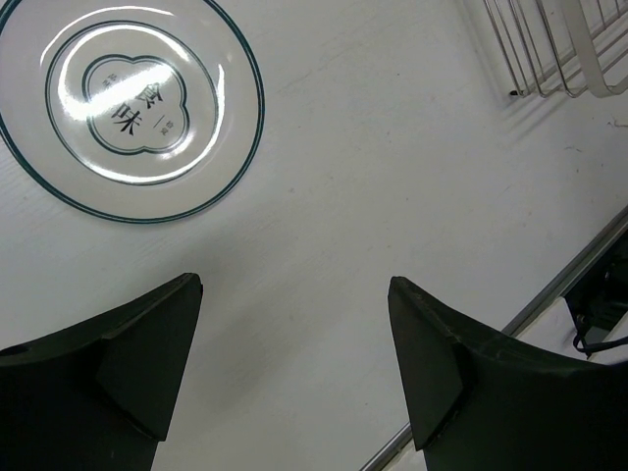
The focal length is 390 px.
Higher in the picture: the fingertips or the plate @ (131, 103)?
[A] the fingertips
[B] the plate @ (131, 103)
B
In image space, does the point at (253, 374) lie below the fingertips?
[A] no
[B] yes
B
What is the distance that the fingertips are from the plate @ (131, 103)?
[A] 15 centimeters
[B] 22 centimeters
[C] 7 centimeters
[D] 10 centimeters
B
